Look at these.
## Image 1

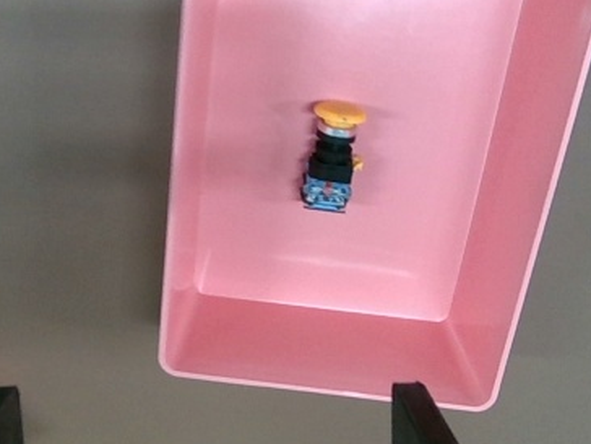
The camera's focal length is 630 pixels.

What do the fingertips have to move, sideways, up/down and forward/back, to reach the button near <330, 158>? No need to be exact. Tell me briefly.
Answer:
0.07 m right, 0.03 m up and 0.30 m forward, gripper frame.
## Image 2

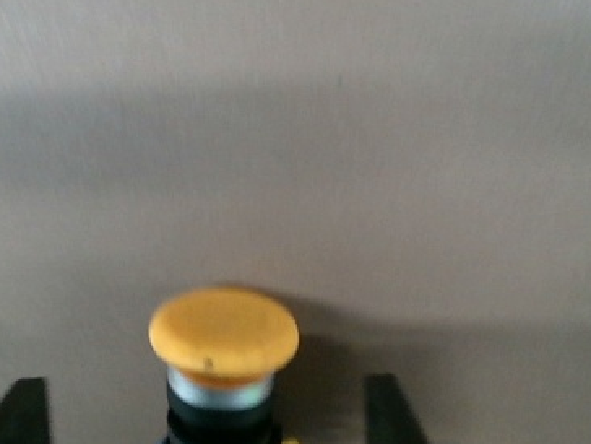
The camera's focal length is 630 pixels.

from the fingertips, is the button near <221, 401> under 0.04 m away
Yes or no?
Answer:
Yes
